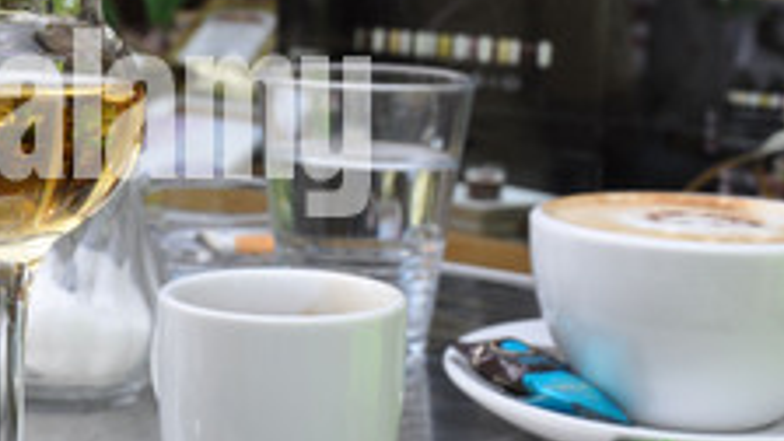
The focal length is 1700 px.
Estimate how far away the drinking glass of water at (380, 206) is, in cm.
89.1
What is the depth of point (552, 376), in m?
0.78
